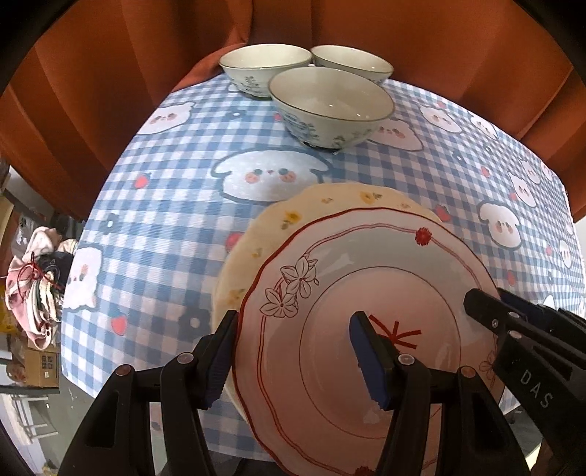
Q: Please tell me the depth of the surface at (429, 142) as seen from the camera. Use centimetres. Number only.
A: 26
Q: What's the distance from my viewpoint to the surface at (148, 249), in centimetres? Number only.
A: 18
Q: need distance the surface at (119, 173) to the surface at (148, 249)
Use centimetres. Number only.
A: 14
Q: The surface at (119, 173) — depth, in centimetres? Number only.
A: 21
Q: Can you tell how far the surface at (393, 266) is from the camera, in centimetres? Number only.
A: 14
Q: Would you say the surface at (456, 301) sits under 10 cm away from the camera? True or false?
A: false
